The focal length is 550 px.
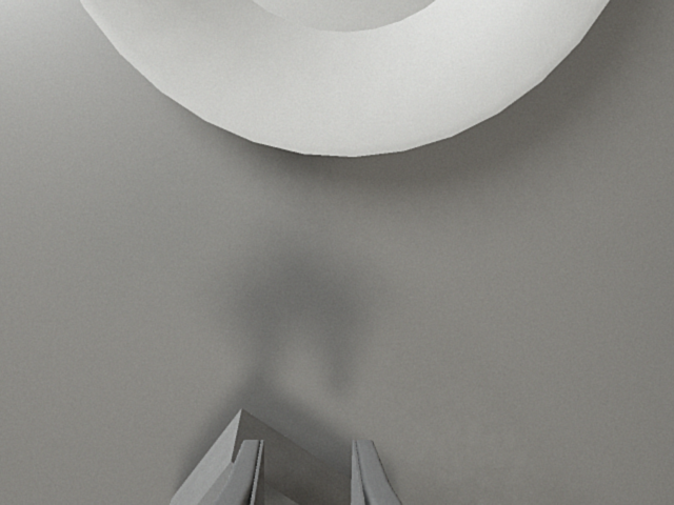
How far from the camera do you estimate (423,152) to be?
172 mm

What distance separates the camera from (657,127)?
176mm

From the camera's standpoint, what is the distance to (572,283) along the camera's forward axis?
0.185 metres

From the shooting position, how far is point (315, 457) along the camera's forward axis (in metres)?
0.190

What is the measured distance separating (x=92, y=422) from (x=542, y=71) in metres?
0.179

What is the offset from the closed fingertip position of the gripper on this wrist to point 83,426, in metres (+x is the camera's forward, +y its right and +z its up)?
(0.030, -0.078, 0.003)

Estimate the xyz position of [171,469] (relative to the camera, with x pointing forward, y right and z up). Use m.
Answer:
(0.188, -0.058, -0.076)

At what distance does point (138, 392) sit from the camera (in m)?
0.181

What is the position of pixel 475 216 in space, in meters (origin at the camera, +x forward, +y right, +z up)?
(0.178, 0.045, 0.012)

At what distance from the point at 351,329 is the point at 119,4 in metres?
0.118

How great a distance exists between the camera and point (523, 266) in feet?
0.598

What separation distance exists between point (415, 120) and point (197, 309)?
0.298 ft

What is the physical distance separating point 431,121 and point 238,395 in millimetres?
108

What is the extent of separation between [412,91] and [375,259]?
0.177ft

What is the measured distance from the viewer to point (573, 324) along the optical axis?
0.188m

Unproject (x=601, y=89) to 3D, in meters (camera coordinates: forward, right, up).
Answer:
(0.172, 0.082, 0.050)

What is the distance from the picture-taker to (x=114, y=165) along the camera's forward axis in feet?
0.545

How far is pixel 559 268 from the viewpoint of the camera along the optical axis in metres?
0.183

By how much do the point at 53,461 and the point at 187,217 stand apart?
98mm
